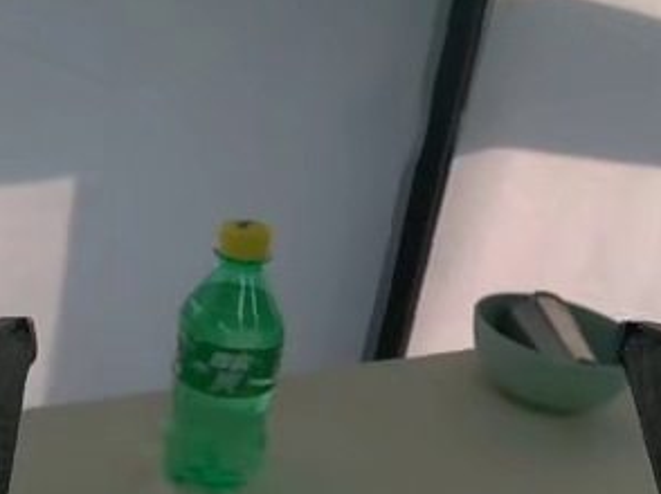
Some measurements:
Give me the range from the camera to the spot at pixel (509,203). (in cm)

~108.5 centimetres

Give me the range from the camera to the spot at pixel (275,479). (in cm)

~54.5 centimetres

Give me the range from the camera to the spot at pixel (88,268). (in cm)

~81.4 centimetres

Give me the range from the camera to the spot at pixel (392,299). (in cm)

~105.5 centimetres

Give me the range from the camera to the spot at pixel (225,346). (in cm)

~48.8 centimetres

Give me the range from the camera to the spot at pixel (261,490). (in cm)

~53.2 centimetres

